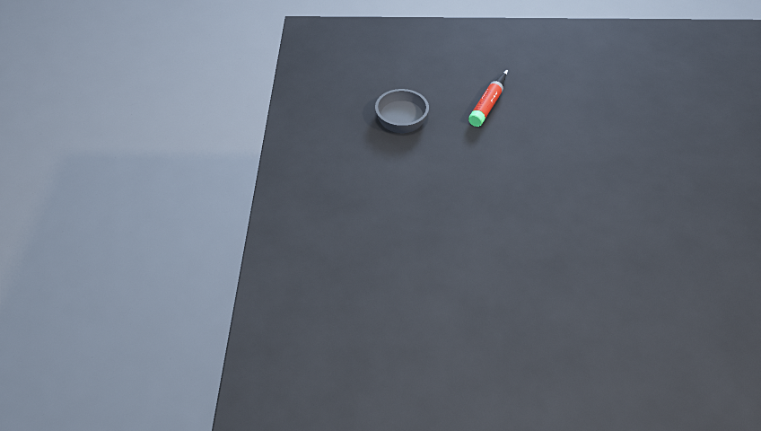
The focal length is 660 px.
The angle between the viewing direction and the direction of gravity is 39°.
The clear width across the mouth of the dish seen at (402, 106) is 6 cm.
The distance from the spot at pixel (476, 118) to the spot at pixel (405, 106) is 10 cm.
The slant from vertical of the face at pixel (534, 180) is 90°.
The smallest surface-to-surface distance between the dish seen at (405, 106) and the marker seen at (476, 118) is 5 cm.
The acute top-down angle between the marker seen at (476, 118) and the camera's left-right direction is 62°.
